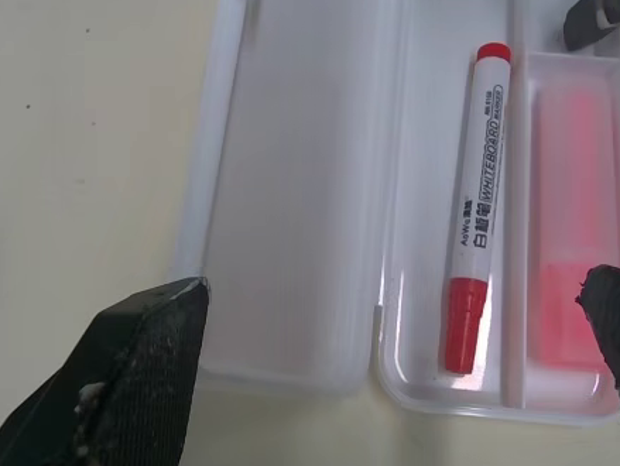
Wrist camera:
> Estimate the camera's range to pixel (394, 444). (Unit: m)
Approximately 0.197 m.
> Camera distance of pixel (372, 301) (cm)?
Its depth is about 19.9 cm.
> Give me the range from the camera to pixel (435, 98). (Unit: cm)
That's 23.6 cm.
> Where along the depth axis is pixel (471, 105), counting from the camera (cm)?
I'd estimate 21.6 cm.
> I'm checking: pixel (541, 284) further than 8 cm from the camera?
yes
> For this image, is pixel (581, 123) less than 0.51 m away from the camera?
yes
